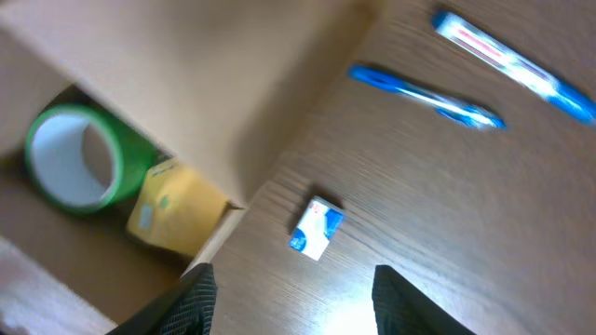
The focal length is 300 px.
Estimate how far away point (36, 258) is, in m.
0.22
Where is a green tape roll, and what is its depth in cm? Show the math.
Position in the image: (73, 187)
Opposite edges: (60, 206), (108, 113)
Size in pixels = sqrt((108 - 60)**2 + (206 - 113)**2) = 105 px
Real size ~ 9.2 cm
Depth = focal length * real size / size in pixels = 300 * 9.2 / 105 = 26.3 cm
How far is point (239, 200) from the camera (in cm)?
18.4
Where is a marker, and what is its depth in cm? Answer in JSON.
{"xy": [555, 91], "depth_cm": 22.5}
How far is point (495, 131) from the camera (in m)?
0.25
